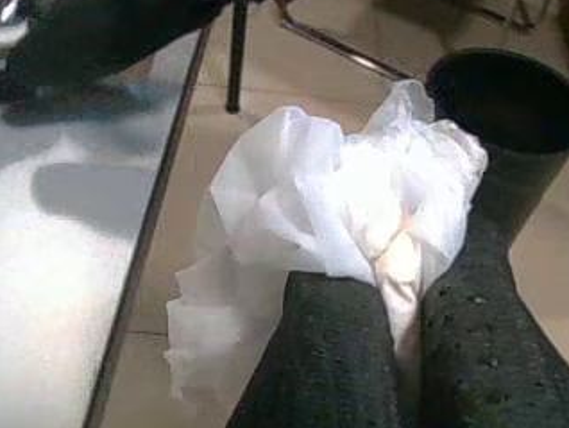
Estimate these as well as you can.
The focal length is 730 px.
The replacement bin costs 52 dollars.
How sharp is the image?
The image is somewhat soft and grainy.
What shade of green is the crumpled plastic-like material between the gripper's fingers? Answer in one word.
White
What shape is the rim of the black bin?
The rim is round, appearing as an oval from this angle.
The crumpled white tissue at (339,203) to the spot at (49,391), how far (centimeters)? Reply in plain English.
Roughly 11.9 cm in a straight line.
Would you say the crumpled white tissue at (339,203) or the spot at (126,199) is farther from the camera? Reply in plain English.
The more distant is the spot at (126,199).
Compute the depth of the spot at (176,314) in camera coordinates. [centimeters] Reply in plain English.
Somewhere near 10.9 cm.
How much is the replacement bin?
52 dollars
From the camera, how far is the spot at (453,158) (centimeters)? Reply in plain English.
9.9 cm, roughly.
